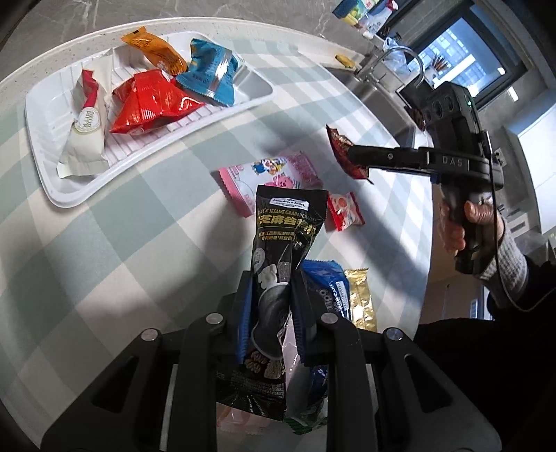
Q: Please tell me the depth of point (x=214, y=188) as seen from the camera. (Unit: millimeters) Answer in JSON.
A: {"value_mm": 197}
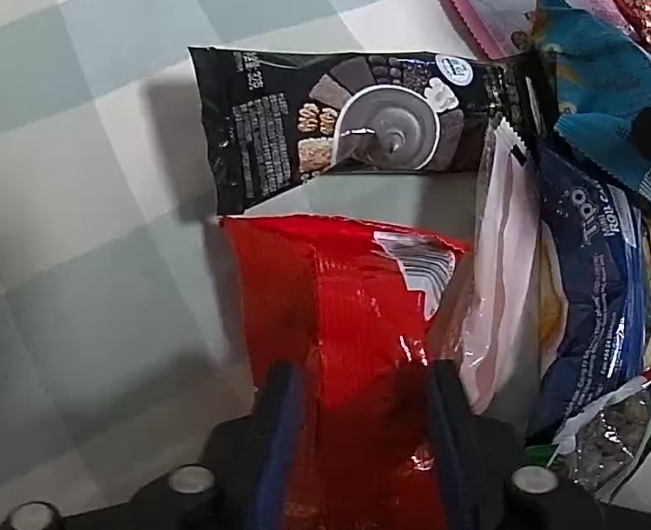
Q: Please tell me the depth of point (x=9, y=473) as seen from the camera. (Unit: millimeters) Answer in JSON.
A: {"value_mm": 164}
